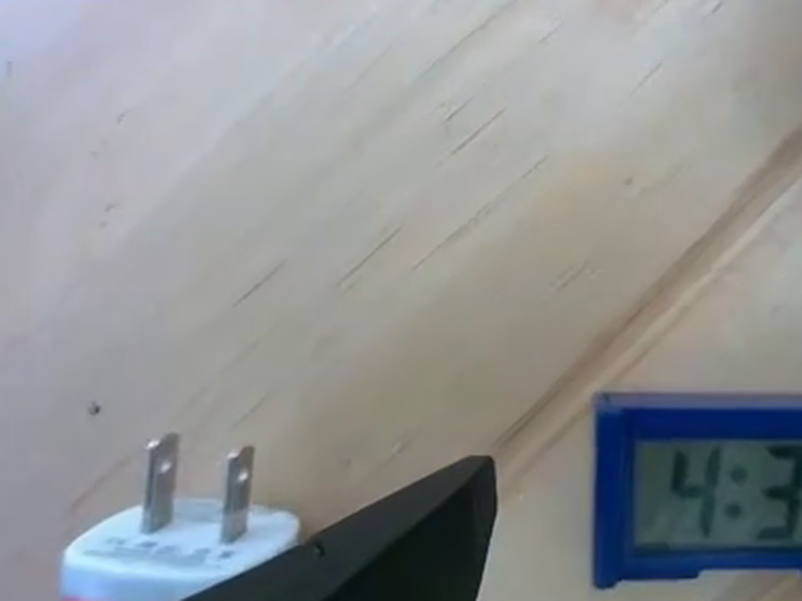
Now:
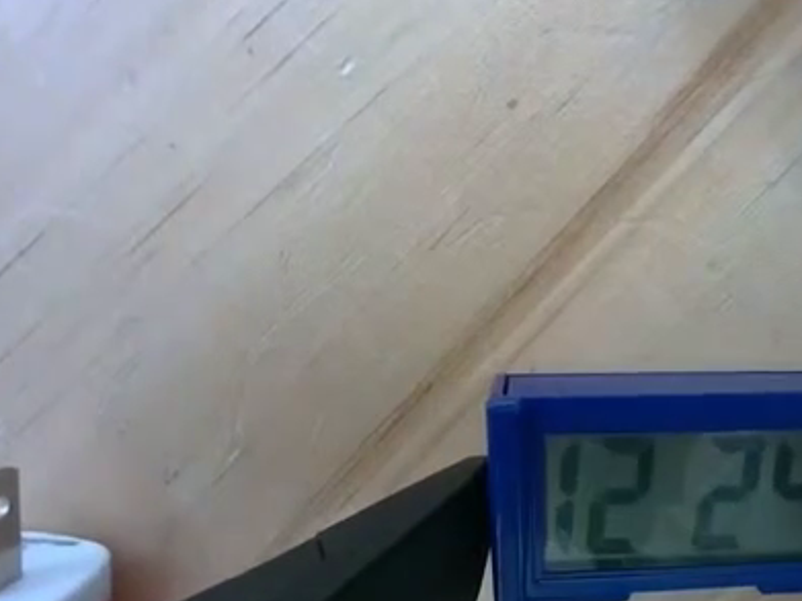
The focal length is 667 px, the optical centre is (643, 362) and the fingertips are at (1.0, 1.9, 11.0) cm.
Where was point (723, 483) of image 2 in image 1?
[776, 483]
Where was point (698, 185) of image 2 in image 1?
[767, 246]
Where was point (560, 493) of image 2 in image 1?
[647, 487]
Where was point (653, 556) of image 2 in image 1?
[719, 541]
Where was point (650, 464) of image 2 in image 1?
[718, 466]
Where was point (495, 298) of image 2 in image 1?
[607, 330]
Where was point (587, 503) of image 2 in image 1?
[668, 496]
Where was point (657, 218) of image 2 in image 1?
[735, 270]
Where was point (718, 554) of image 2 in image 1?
[771, 542]
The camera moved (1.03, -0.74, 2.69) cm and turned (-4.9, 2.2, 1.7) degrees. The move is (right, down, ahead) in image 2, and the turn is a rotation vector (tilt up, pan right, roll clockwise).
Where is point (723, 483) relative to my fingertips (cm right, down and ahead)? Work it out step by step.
In image 1: (776, 483)
Lens distortion: small
Corrected for the turn = (776, 483) rotated by (4.9, -2.2, -1.7) degrees = (751, 421)
Disparity in y = 421 - 483 = -62 px
Pixels from centre = 421 - 362 = 59 px
Depth = (focal length * move down - pixels from centre * move ahead) / disparity = (667 * (-0.74) - 59 * 2.69) / (-62) = (-493.58 - 158.71) / (-62) = -652.29 / (-62) = 10.5 cm
Right of the camera = (x - centre x) * depth / focal length = (723 - 643) * 10.5 / 667 = 1.3 cm
Down from the camera = (y - centre y) * depth / focal length = (483 - 362) * 10.5 / 667 = 1.9 cm
From the fingertips = (right, down, depth) - fingertips = (1.3, 1.9, 10.5) - (1.0, 1.9, 11.0) = (0.3, 0.0, -0.5) cm
Would the fingertips close on that exact spot? yes
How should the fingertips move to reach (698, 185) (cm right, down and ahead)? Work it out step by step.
In image 1: (767, 246)
Lens distortion: small
Corrected for the turn = (767, 246) rotated by (4.9, -2.2, -1.7) degrees = (738, 184)
Disparity in x = 738 - 698 = 40 px
Pixels from centre = 738 - 643 = 95 px
Depth = (focal length * move right - pixels from centre * move ahead) / disparity = (667 * 1.03 - 95 * 2.69) / 40 = (687.01 - 255.55) / 40 = 431.46 / 40 = 10.8 cm
Right of the camera = (x - centre x) * depth / focal length = (698 - 643) * 10.8 / 667 = 0.9 cm
Down from the camera = (y - centre y) * depth / focal length = (185 - 362) * 10.8 / 667 = -2.9 cm
From the fingertips = (right, down, depth) - fingertips = (0.9, -2.9, 10.8) - (1.0, 1.9, 11.0) = (-0.1, -4.8, -0.2) cm
Would the fingertips close on that exact spot? no
